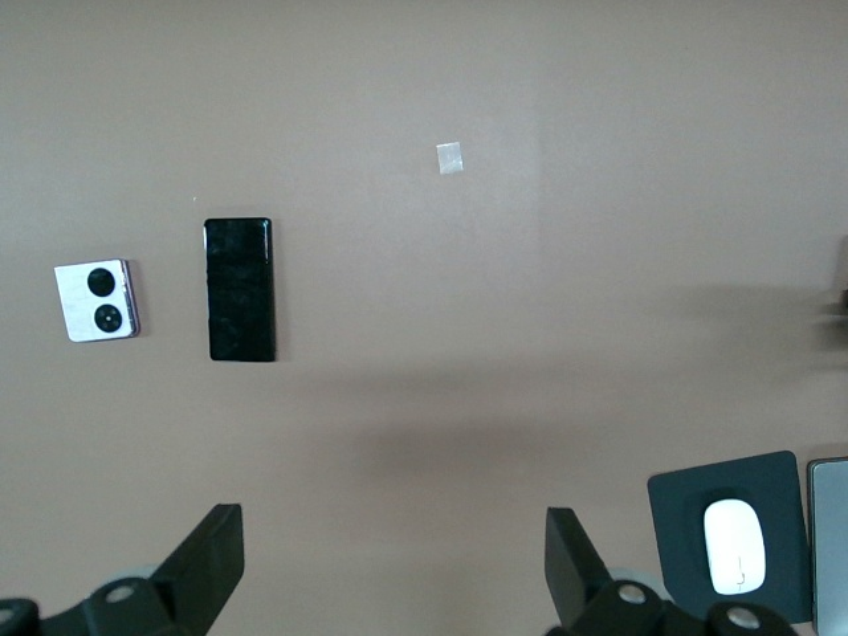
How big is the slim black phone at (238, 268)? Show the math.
Physical span ≈ 15.4 cm
Edges: (237, 219), (242, 361)
Apparent span = √((242 - 237)² + (361 - 219)²) = 142 px
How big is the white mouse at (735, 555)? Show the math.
Physical span ≈ 10.6 cm
Edges: (728, 498), (741, 593)
Apparent span = √((741 - 728)² + (593 - 498)²) = 96 px
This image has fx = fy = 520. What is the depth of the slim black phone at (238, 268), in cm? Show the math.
Distance = focal length × physical span / apparent span = 520 × 15.4 / 142 = 56.4 cm
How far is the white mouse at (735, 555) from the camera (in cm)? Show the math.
Distance = focal length × physical span / apparent span = 520 × 10.6 / 96 = 57.4 cm
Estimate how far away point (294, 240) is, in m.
0.554
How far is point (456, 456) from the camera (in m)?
0.575
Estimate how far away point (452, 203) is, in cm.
54.0
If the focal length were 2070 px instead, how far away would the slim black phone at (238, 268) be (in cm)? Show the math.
Distance = focal length × physical span / apparent span = 2070 × 15.4 / 142 = 224.5 cm
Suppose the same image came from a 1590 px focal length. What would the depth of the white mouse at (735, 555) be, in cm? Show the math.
Distance = focal length × physical span / apparent span = 1590 × 10.6 / 96 = 175.6 cm
